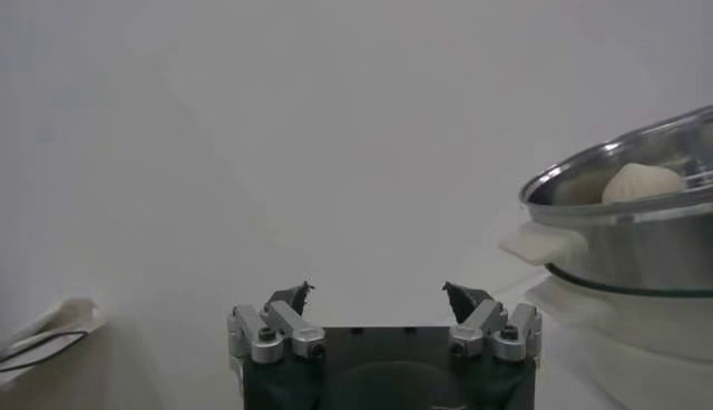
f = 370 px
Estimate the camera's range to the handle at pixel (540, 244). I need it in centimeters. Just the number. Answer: 32.0
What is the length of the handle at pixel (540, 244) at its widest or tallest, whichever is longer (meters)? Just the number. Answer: 0.073
